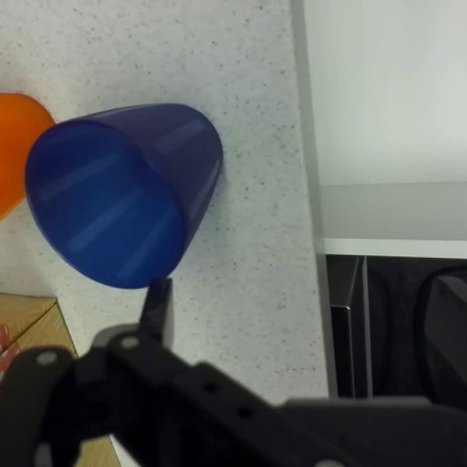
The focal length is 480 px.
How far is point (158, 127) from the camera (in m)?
0.190
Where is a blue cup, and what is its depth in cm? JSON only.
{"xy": [124, 164], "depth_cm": 25.4}
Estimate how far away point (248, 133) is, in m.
0.239
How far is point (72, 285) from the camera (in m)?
0.354
